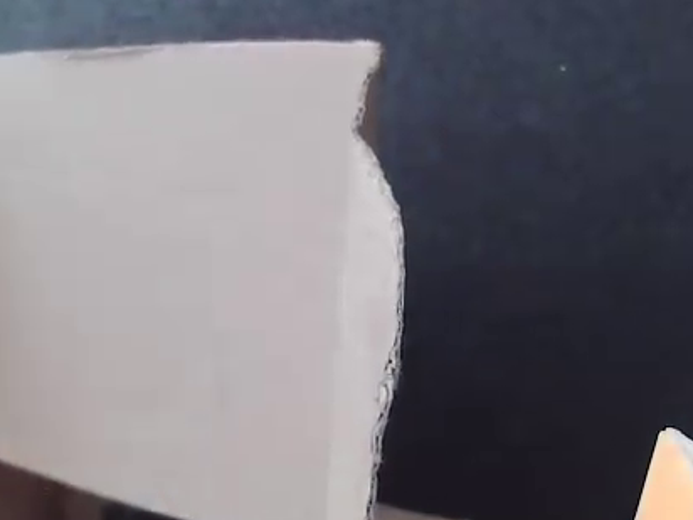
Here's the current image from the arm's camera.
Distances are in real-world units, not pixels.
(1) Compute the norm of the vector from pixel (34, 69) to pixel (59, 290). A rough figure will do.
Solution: 59 millimetres
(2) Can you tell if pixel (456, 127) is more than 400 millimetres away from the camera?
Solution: no
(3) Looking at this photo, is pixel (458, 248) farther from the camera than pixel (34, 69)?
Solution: yes
